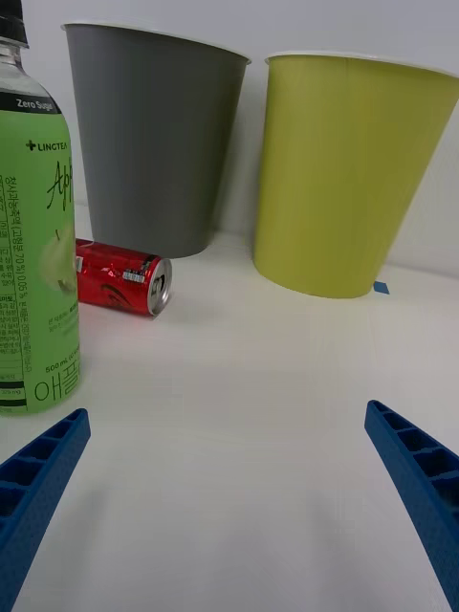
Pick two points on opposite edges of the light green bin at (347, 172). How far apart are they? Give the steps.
Physical span ≈ 23.3 cm
Edges: (346, 297), (364, 59)
Span in the image = sqrt((364 - 346)^2 + (297 - 59)^2) = 239 px
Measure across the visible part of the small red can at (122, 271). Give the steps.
Physical span ≈ 5.4 cm
Edges: (114, 309), (127, 249)
Span in the image = sqrt((127 - 114)^2 + (309 - 249)^2) = 61 px
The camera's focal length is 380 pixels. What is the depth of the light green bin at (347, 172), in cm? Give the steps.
Distance from the camera = focal length * physical span / span in the image = 380 * 23.3 / 239 = 37.0 cm
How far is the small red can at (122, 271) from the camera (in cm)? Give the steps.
Distance from the camera = focal length * physical span / span in the image = 380 * 5.4 / 61 = 33.6 cm
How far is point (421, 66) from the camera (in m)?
0.307
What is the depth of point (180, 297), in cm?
38.0
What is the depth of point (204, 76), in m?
0.365
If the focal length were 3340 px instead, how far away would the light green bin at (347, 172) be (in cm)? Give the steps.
Distance from the camera = focal length * physical span / span in the image = 3340 * 23.3 / 239 = 325.6 cm
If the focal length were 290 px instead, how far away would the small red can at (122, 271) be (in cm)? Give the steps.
Distance from the camera = focal length * physical span / span in the image = 290 * 5.4 / 61 = 25.7 cm
